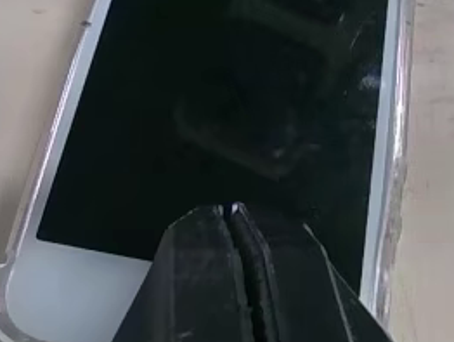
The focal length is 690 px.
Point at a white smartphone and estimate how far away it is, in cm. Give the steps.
Pixel: (239, 70)
Edge pixels: (67, 79), (403, 112)
Size in pixels = sqrt((403 - 67)^2 + (112 - 79)^2) = 338 px
Real size ≈ 6.0 cm
Depth = focal length * real size / size in pixels = 690 * 6.0 / 338 = 12.2 cm
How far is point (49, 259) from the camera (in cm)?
10.9
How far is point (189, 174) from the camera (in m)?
0.11
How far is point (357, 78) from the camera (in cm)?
12.0
